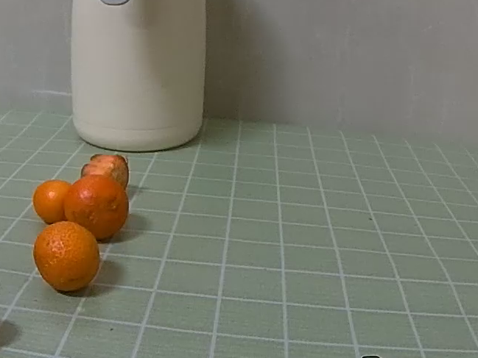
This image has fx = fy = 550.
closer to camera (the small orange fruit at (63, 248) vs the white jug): The small orange fruit.
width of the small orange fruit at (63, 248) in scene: 0.035 m.
